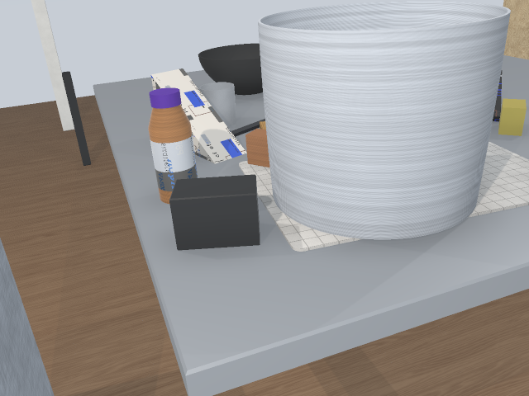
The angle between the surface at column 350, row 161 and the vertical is 2 deg.
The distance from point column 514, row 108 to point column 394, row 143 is 33.4 cm.
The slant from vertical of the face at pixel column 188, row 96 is 57 deg.
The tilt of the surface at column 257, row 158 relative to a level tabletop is 90 deg.
